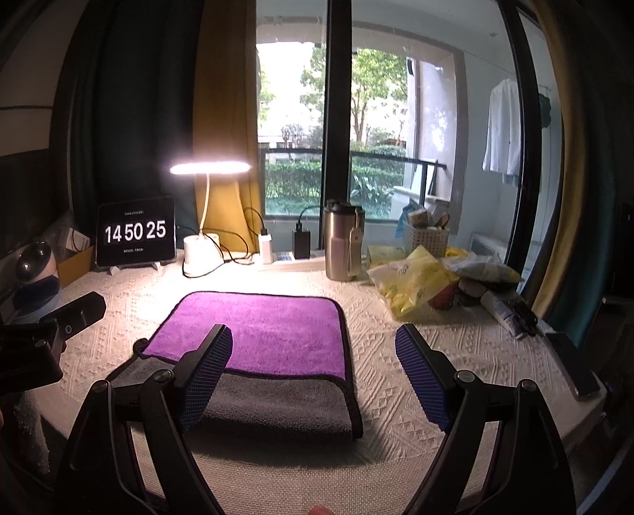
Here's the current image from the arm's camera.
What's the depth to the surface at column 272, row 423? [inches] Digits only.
7.4
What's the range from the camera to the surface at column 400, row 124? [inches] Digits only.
87.3
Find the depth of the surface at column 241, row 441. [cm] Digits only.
18.3
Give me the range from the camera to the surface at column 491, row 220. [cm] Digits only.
200.1
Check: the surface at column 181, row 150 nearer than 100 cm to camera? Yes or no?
Yes.
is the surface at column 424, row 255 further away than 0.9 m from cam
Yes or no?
No.
